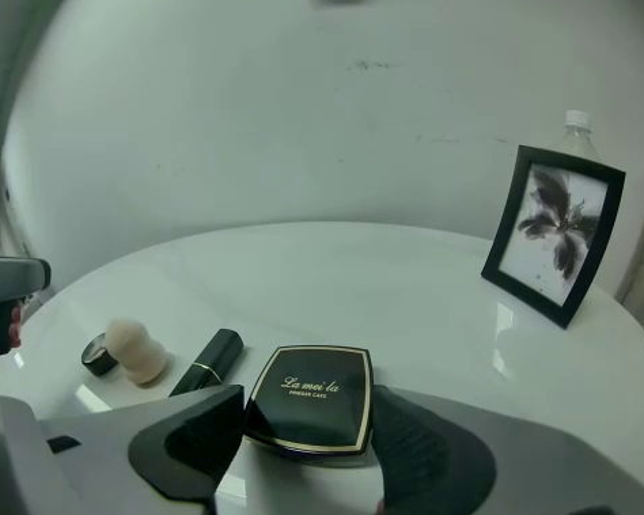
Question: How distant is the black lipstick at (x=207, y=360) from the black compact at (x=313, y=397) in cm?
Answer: That's roughly 8.4 centimetres.

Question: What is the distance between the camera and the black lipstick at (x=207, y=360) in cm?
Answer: That's 11.8 centimetres.

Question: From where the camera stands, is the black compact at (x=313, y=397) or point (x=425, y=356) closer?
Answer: Going with the black compact at (x=313, y=397).

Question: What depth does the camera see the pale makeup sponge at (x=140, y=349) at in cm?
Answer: Depth: 11.3 centimetres.

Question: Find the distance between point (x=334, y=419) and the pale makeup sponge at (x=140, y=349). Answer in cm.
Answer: Approximately 15.0 centimetres.

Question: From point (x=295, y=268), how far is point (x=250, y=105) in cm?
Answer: Looks like 39.6 centimetres.

